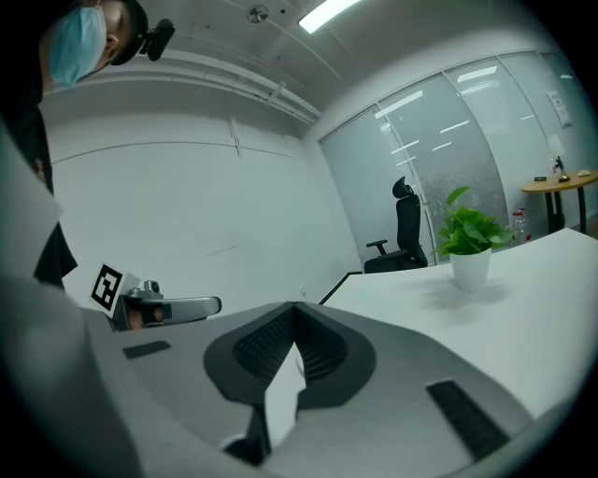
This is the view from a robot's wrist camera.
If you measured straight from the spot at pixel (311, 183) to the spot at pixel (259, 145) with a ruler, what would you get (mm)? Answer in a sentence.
The vector from the spot at pixel (311, 183) to the spot at pixel (259, 145) has a length of 939 mm.
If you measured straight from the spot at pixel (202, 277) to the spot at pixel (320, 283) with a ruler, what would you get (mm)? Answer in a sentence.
The vector from the spot at pixel (202, 277) to the spot at pixel (320, 283) has a length of 1346 mm.
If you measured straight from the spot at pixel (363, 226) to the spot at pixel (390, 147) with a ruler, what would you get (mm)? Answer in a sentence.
The vector from the spot at pixel (363, 226) to the spot at pixel (390, 147) has a length of 1155 mm.
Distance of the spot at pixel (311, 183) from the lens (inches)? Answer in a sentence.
Looking through the camera, the spot at pixel (311, 183) is about 83.0 in away.
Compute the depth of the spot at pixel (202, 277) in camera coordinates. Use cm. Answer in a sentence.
Along the camera's viewing axis, the spot at pixel (202, 277) is 92.5 cm out.
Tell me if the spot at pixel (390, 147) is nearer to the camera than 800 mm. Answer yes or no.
no
